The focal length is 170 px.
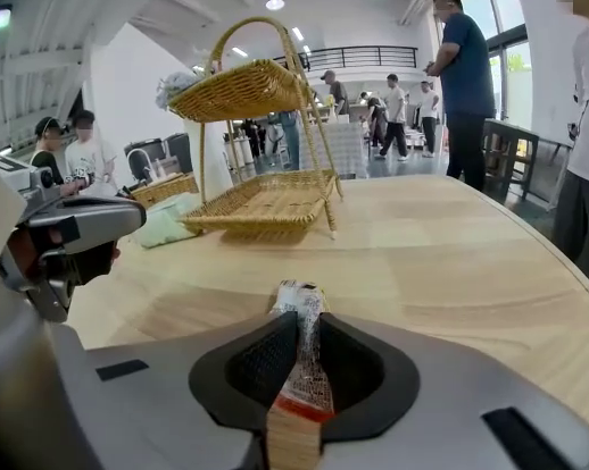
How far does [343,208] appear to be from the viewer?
31.7 centimetres

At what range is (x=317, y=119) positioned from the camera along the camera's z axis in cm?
24.8

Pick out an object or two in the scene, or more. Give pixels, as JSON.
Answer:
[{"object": "small clear snack packet", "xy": [296, 303]}]

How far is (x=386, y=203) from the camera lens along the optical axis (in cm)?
30.6

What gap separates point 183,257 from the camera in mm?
265

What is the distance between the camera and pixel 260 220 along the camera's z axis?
0.625 ft

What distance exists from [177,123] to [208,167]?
3.41 m

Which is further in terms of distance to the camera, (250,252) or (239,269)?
(250,252)

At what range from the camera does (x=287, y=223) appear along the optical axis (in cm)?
18.4

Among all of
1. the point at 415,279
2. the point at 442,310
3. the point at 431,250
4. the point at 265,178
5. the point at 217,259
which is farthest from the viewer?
the point at 265,178

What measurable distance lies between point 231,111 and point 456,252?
350 mm

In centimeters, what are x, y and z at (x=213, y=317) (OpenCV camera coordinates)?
(-8.3, 8.3, 16.0)

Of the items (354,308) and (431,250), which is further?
(431,250)

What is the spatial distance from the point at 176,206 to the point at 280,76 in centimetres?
27.8

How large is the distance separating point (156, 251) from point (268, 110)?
1.074ft

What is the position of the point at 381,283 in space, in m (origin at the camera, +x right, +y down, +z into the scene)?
(0.087, 0.050, 0.158)

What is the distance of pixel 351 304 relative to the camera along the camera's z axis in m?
0.15

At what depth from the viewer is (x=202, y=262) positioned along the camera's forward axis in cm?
24.3
